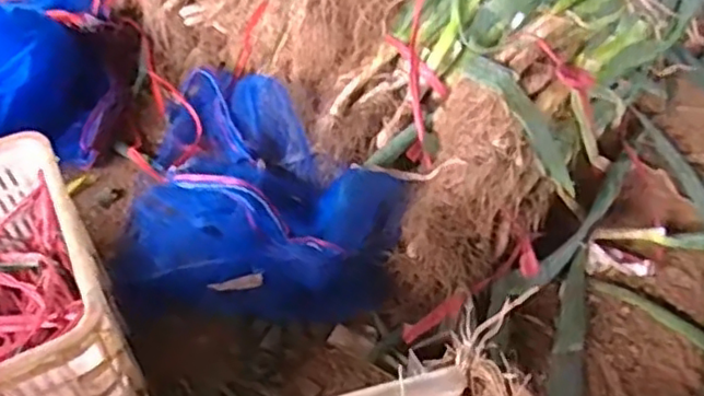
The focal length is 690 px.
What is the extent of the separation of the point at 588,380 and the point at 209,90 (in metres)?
0.84

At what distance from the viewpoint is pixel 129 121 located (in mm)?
1390

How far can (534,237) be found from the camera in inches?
40.34

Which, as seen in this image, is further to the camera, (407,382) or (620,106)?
(620,106)

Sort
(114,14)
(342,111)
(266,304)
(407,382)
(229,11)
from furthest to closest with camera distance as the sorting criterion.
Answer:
(114,14) → (229,11) → (342,111) → (266,304) → (407,382)

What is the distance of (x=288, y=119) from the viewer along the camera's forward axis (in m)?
1.21

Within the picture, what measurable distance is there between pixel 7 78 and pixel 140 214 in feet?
1.09

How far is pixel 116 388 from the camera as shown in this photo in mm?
717

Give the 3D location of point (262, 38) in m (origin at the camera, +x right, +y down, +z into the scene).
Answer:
(-0.168, -0.300, 1.303)

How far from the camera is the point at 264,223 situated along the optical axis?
1.08 m

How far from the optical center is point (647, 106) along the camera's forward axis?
1.31 metres

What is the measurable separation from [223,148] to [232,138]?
27 mm

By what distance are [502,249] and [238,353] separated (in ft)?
1.32

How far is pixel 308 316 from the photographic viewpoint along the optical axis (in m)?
0.98

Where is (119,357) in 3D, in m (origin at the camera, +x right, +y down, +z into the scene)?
(-0.244, 0.167, 0.726)

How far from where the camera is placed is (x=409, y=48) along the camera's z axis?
1160 millimetres

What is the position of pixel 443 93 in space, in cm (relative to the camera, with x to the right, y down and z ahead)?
(15.0, -17.1, 113.3)

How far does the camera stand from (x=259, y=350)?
37.53 inches

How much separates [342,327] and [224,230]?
25.7 cm

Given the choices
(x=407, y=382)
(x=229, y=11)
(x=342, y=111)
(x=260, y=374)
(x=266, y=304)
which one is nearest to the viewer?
(x=407, y=382)

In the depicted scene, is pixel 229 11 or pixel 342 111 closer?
pixel 342 111

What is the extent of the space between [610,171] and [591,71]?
0.547 ft

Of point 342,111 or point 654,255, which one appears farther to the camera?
point 342,111
